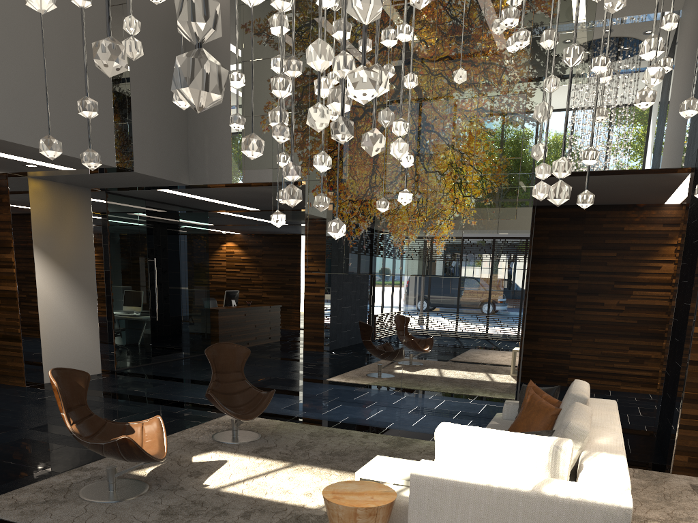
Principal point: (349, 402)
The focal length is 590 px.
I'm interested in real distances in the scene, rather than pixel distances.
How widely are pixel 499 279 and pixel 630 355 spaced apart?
3.50 meters

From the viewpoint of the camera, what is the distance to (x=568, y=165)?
1.06 meters

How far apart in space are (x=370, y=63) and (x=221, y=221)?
850 cm

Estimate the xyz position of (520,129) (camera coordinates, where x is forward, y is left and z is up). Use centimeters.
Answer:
(557, -162, 259)

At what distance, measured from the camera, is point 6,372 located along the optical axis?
8.19 meters

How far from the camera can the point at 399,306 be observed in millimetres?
7289

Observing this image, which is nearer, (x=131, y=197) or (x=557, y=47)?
(x=557, y=47)

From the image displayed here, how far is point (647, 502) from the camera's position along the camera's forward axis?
14.8 feet

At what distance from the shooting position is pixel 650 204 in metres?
8.59

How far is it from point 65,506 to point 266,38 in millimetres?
5300

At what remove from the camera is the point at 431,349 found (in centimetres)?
724

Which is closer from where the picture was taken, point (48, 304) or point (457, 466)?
point (457, 466)

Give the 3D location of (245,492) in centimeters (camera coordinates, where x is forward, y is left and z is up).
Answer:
(445, 79, -68)

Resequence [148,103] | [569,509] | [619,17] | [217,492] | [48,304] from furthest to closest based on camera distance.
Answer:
[48,304]
[148,103]
[619,17]
[217,492]
[569,509]

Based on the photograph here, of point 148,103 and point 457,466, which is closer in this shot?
point 457,466

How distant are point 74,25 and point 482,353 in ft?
18.6

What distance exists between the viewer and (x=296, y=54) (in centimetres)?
627

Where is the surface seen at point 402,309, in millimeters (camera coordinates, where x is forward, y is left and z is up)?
(7285, -663, 1155)

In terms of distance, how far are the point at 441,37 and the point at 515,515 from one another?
500cm

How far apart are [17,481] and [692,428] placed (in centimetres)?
558

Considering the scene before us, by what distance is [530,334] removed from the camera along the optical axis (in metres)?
9.56

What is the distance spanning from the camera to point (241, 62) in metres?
6.52

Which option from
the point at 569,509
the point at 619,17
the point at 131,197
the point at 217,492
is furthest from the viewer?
the point at 131,197
